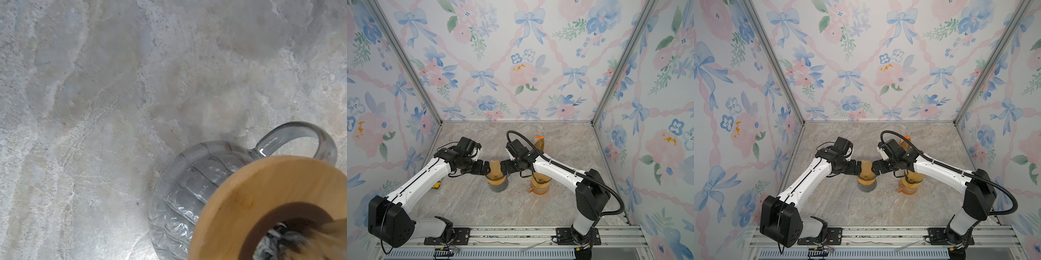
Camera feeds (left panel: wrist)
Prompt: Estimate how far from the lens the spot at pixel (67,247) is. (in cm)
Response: 20.4 cm

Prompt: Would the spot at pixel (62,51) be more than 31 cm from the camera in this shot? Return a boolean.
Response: false

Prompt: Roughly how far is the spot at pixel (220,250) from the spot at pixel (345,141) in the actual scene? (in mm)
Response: 216 mm

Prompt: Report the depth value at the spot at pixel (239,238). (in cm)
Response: 12.4 cm

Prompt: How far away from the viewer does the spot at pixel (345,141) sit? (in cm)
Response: 27.8 cm

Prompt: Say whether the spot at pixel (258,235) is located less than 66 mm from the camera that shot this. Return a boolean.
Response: false

